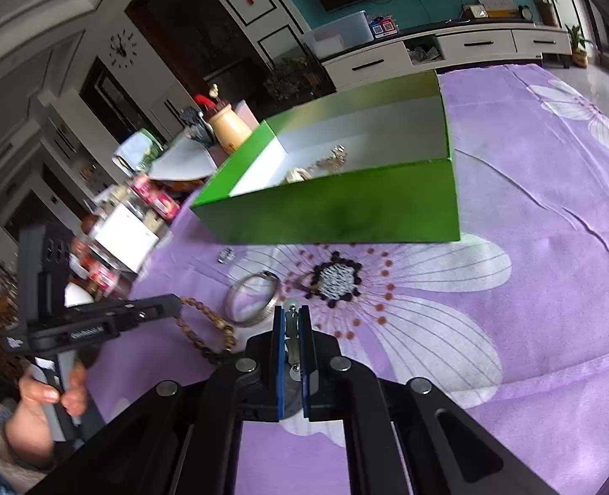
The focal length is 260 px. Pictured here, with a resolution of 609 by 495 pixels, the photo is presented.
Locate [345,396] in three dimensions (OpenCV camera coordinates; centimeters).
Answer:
(1.2, 4.3, 6.6)

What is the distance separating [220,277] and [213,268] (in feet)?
0.077

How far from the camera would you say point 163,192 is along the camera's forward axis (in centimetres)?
52.1

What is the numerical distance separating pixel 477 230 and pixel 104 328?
0.962ft

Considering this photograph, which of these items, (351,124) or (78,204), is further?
(78,204)

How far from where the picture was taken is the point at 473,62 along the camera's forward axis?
1116 millimetres

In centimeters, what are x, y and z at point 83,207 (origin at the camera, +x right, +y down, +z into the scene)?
(-383.6, -71.2, 324.9)

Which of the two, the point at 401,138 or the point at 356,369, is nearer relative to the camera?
the point at 356,369

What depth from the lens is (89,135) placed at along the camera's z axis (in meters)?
2.477

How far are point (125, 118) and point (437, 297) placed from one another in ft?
14.379

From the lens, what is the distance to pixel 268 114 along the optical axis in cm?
177.3

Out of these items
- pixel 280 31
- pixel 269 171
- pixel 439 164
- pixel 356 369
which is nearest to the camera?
pixel 356 369

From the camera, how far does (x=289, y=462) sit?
12.4 centimetres

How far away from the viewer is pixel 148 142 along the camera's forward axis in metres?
0.632

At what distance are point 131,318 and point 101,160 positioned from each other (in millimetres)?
3943

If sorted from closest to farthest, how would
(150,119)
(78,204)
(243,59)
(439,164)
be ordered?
(439,164)
(150,119)
(243,59)
(78,204)

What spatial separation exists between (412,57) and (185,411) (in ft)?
6.527

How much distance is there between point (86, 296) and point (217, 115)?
0.596 meters

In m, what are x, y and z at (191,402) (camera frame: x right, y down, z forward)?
(-0.034, 0.047, 0.063)

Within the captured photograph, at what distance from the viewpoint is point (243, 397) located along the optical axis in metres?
0.067

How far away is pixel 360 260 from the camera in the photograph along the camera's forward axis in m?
0.209

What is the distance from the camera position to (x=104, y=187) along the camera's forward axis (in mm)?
3096

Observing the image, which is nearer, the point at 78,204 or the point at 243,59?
the point at 243,59
